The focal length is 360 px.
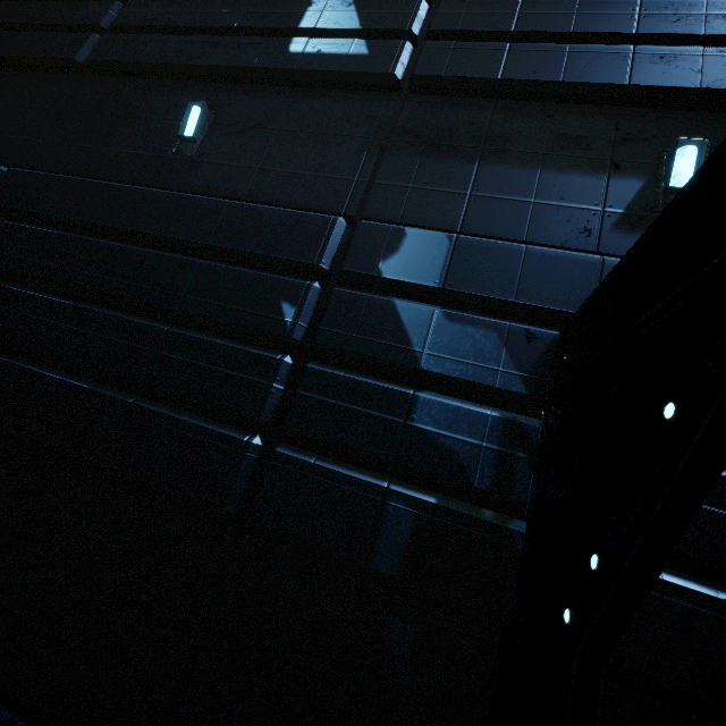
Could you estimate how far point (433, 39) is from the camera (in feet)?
17.5

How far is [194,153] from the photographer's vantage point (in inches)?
219

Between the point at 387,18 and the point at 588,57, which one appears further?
the point at 387,18

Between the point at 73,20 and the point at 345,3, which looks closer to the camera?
the point at 345,3

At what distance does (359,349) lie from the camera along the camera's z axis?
3.85 metres

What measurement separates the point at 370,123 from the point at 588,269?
360cm

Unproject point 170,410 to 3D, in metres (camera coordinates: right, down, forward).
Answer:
(-2.14, 0.52, 4.03)

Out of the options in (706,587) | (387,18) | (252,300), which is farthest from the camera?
(387,18)

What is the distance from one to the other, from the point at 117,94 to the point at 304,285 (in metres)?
5.67

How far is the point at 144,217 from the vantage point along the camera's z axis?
4984mm

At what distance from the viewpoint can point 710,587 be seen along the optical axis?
2.80 metres

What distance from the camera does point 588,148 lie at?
14.6ft

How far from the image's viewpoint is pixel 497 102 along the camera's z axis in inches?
194

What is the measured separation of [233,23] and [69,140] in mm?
3398

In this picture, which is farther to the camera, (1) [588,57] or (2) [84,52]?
(2) [84,52]

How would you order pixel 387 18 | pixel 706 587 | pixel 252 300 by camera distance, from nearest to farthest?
pixel 706 587 < pixel 252 300 < pixel 387 18

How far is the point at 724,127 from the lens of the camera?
13.9 feet

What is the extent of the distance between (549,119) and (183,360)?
17.9 feet

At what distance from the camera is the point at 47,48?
6.82m

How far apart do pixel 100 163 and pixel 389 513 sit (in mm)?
6863

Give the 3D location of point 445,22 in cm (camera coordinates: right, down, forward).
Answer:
(120, -497, 529)

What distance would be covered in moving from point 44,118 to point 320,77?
515 centimetres

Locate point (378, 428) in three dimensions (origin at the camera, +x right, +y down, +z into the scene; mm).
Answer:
(150, 638, 3551)
